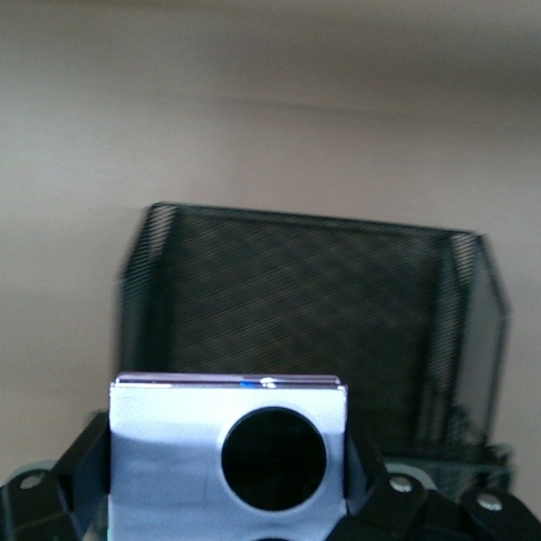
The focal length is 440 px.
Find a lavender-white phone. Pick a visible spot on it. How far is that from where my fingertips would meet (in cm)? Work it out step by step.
Where the fingertips would meet: at (233, 431), depth ≈ 16.4 cm
Lavender-white phone: at (228, 455), depth ≈ 13.3 cm
Forward = object depth − fingertip depth = 13.3 − 16.4 = -3.1 cm
Right of the fingertips ≈ 0.0 cm
Down from the fingertips ≈ -0.3 cm
Straight-line distance = √(forward² + right² + down²) = √((-3.1)² + 0.0² + (-0.3)²) = 3.1 cm
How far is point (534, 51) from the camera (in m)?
0.364
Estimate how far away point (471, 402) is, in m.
0.315
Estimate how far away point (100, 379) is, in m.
0.412
